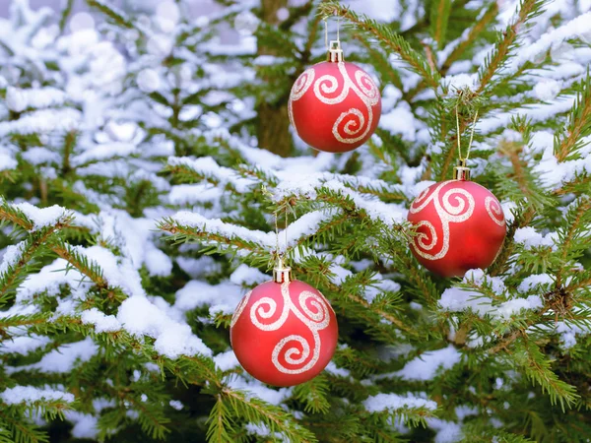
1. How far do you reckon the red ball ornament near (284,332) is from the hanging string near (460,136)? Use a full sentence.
The distance separating the red ball ornament near (284,332) and the hanging string near (460,136) is roughly 17 centimetres.
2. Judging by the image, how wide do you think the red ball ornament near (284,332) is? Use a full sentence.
The red ball ornament near (284,332) has a width of 6 centimetres.
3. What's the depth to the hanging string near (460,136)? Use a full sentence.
The camera depth at the hanging string near (460,136) is 53 centimetres.
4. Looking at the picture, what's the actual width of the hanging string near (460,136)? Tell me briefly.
In reality, the hanging string near (460,136) is 1 centimetre wide.
